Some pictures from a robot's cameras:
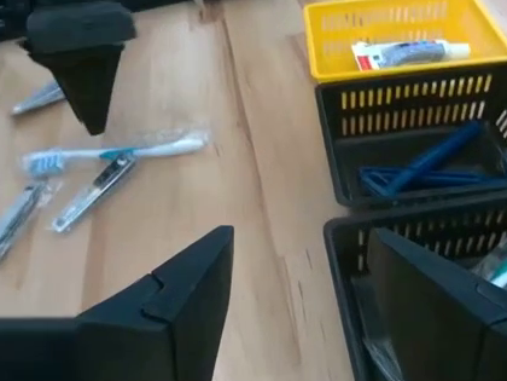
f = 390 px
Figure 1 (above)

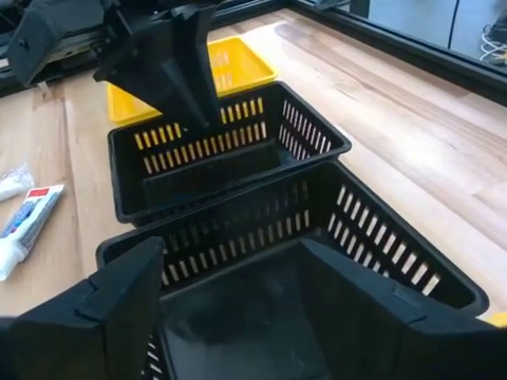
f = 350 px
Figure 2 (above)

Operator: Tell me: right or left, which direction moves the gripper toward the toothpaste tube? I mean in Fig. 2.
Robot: Left
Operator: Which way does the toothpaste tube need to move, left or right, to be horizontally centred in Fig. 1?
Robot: Left
